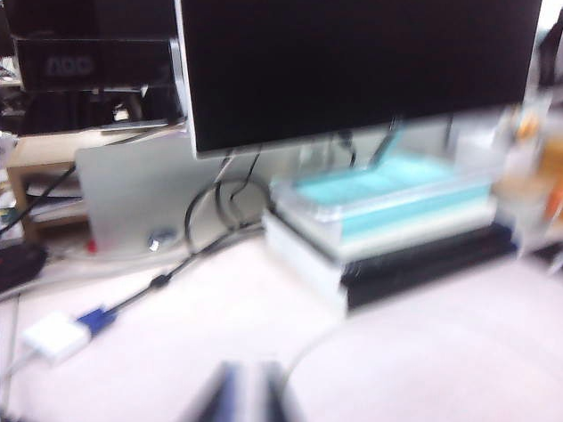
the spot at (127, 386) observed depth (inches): 14
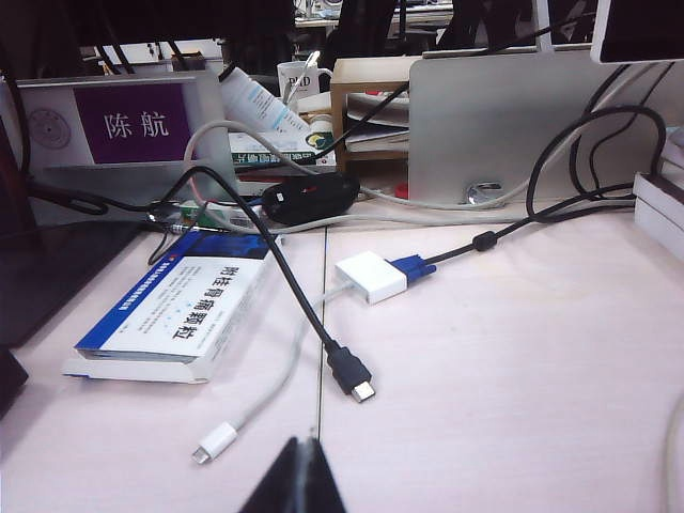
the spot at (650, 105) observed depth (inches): 19
